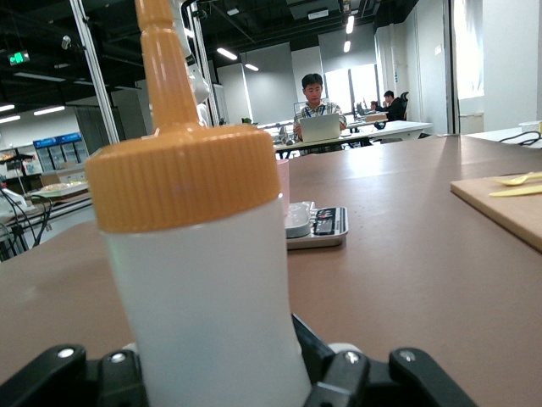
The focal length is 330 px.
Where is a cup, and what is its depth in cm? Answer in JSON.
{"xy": [284, 164], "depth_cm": 48.2}
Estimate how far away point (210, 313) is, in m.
0.077
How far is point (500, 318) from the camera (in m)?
0.256
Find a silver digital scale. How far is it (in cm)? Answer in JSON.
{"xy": [311, 226], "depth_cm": 48.9}
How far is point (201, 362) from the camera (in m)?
0.080
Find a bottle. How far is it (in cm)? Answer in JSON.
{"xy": [187, 201], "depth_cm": 7.2}
